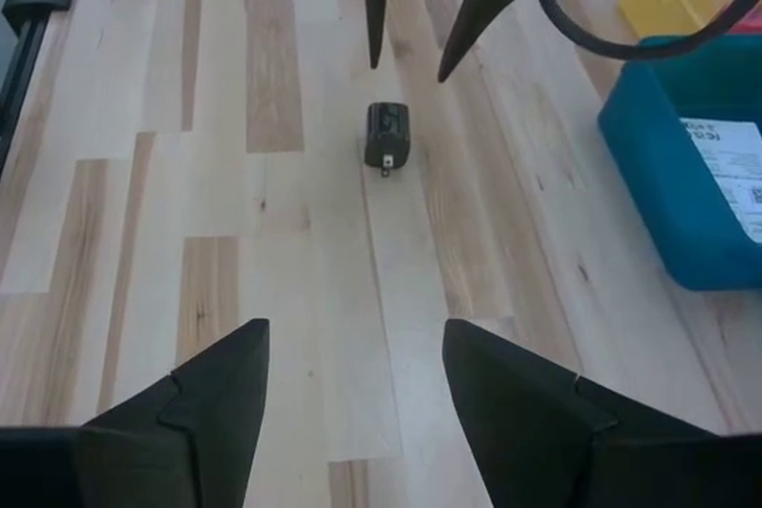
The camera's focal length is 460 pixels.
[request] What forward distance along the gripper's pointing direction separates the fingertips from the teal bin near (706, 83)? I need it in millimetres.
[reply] 305
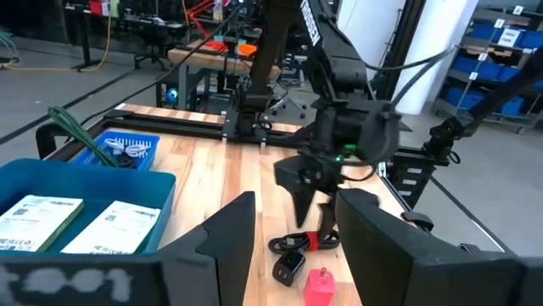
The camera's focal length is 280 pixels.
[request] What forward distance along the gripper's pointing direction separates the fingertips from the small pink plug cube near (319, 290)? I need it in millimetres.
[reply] 175
